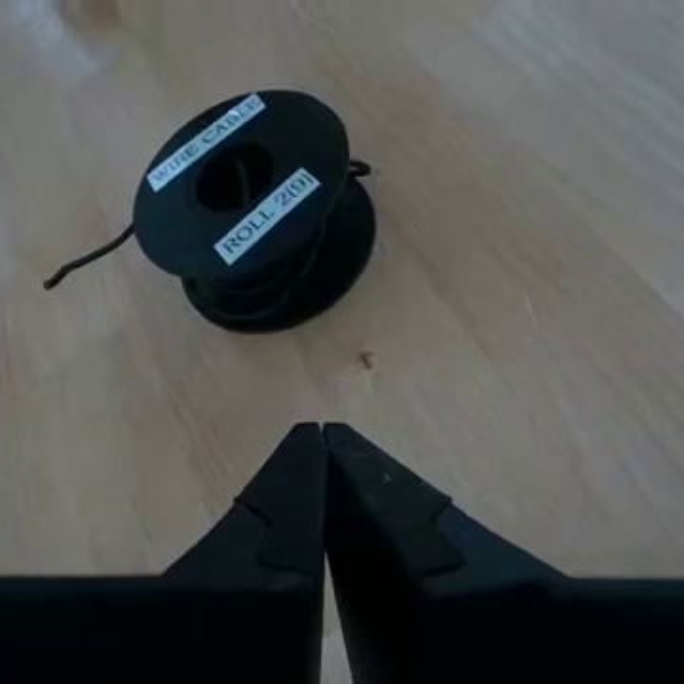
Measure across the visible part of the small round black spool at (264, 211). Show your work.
Actual size: about 7.3 cm
Endpoints: (186, 126), (342, 295)
Size in the image = sqrt((342 - 186)^2 + (295 - 126)^2) = 230 px
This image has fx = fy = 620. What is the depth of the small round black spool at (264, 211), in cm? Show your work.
Depth = focal length * actual size / size in the image = 620 * 7.3 / 230 = 19.7 cm
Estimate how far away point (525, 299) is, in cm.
16.7
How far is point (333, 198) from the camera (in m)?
0.164
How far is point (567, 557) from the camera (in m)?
0.137
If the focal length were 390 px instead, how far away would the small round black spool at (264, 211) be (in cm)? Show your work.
Depth = focal length * actual size / size in the image = 390 * 7.3 / 230 = 12.4 cm
